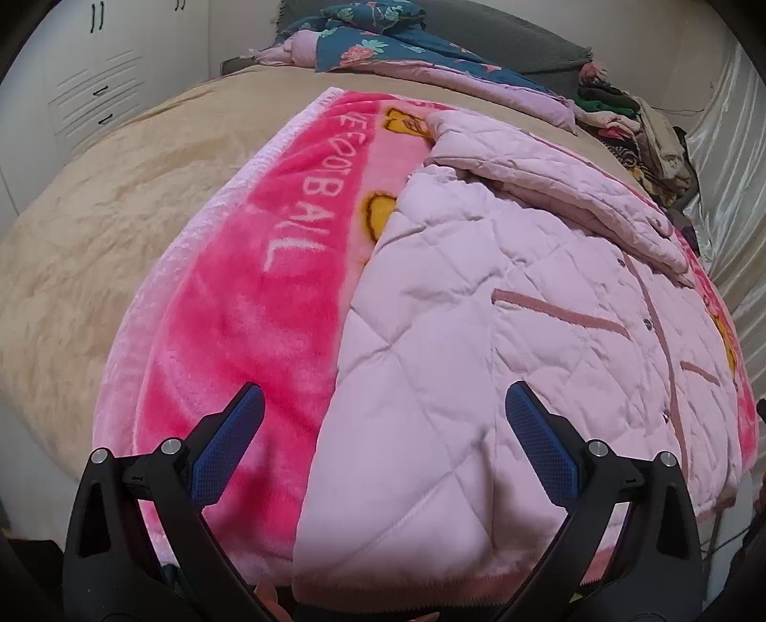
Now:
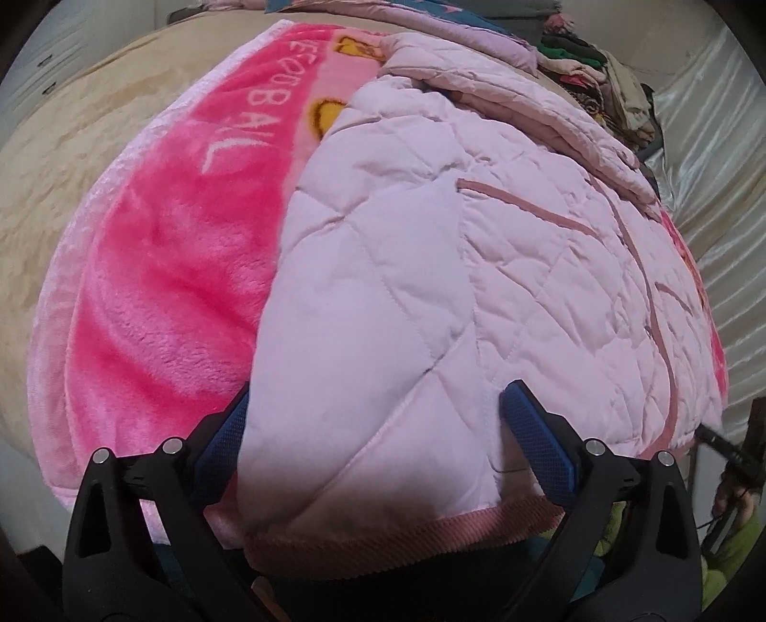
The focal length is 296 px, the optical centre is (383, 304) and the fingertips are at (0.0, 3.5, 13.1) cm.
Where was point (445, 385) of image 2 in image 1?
[461, 483]
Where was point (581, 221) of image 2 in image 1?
[607, 316]
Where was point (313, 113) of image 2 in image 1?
[365, 209]
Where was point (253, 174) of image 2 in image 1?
[312, 281]
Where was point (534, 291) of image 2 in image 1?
[551, 398]
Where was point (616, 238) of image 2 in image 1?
[642, 325]
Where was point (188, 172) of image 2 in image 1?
[251, 268]
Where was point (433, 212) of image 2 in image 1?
[467, 333]
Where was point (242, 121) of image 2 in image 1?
[298, 213]
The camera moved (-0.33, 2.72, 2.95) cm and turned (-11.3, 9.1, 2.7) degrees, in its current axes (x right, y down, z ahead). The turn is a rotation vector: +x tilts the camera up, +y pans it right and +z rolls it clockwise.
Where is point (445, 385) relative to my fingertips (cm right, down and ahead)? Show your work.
Same point in image 1: (461, 483)
Lens distortion: too large to triangulate
Depth by eye ≈ 9.7 cm
Right of the camera = (x - centre x) * depth / focal length = (445 - 383) * 9.7 / 296 = 2.0 cm
Down from the camera = (y - centre y) * depth / focal length = (385 - 304) * 9.7 / 296 = 2.7 cm
From the fingertips = (right, down, depth) - fingertips = (2.0, 2.7, 9.7) - (0.0, 3.5, 13.1) = (2.0, -0.8, -3.4) cm
Is that point where the fingertips would close? maybe
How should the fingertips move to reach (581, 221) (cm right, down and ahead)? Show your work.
Same point in image 1: (607, 316)
Lens distortion: too large to triangulate
Depth by eye ≈ 19.9 cm
Right of the camera ≈ 16.5 cm
Down from the camera ≈ -6.9 cm
From the fingertips = (right, down, depth) - fingertips = (16.5, -6.9, 19.9) - (0.0, 3.5, 13.1) = (16.5, -10.4, 6.8) cm
Is that point where the fingertips would close? no
